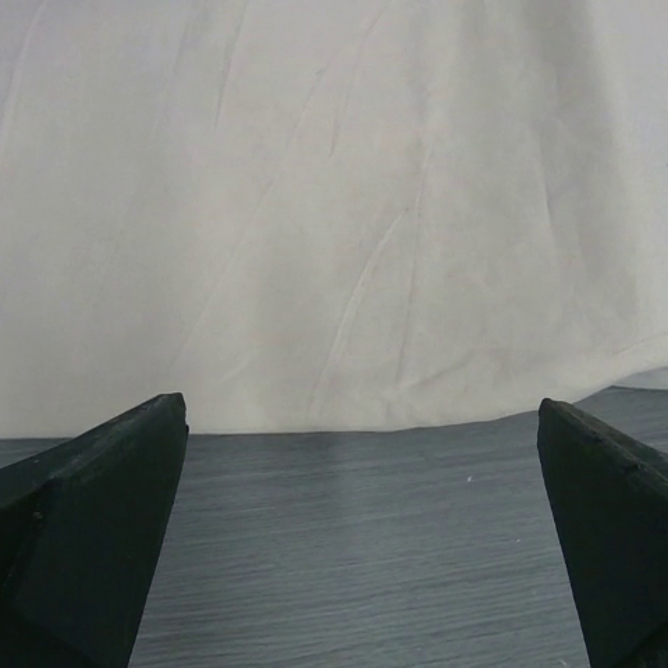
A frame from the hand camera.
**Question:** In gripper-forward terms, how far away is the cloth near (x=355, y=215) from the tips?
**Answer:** 209 millimetres.

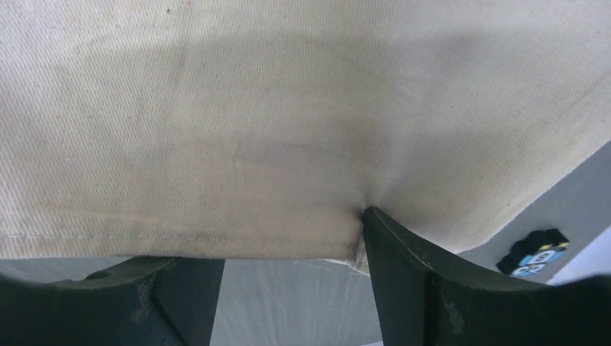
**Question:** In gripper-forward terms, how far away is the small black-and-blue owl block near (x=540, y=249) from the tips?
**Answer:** 74 millimetres.

